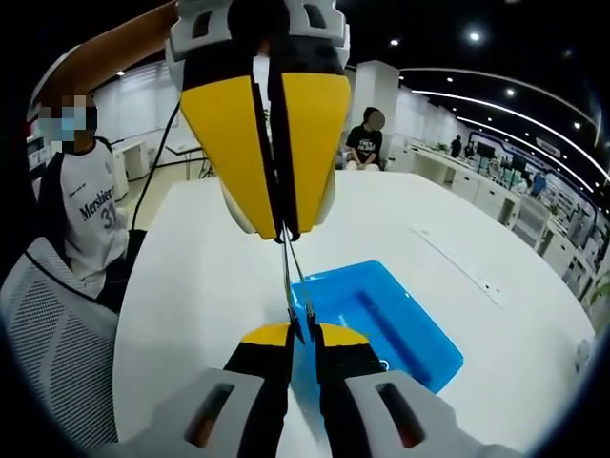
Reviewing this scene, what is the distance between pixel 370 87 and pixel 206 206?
4.368 metres

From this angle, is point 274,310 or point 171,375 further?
point 274,310

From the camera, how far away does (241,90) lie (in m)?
0.042

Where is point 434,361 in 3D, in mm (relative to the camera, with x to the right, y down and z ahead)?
(130, 131, 145)

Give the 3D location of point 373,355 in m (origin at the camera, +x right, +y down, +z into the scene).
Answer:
(0.027, 0.050, 0.069)

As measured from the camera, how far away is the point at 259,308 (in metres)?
0.226

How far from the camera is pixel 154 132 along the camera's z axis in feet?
9.328

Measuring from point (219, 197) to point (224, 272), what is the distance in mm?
279

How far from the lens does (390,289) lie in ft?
0.700

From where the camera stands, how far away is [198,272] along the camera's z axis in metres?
0.261

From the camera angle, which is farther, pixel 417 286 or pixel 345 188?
pixel 345 188

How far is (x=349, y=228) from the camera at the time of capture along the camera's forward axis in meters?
0.405

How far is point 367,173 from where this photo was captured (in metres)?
0.828

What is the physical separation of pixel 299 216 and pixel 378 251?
1.058 feet

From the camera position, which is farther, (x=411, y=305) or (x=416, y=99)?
(x=416, y=99)

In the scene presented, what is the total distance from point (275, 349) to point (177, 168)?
4.369 meters

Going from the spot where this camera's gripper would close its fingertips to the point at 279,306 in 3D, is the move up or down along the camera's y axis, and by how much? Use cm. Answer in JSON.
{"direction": "down", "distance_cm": 2.7}

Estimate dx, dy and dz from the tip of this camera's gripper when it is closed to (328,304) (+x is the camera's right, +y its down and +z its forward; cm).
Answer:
(2.2, 2.5, 10.9)

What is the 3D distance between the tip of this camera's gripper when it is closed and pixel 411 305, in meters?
0.123

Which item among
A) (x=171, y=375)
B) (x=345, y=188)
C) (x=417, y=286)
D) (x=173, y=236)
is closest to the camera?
(x=171, y=375)

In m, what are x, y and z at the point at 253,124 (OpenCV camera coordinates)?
(-0.014, -0.028, 0.045)

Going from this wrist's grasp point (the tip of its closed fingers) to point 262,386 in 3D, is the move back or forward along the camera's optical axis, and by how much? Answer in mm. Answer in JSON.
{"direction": "back", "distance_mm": 74}

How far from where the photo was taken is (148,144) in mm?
2899

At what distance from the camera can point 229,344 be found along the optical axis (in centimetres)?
17.8

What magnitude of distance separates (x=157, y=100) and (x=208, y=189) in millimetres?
4244

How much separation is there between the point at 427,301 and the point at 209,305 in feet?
0.982

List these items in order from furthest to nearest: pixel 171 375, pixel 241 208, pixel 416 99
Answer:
pixel 416 99
pixel 171 375
pixel 241 208
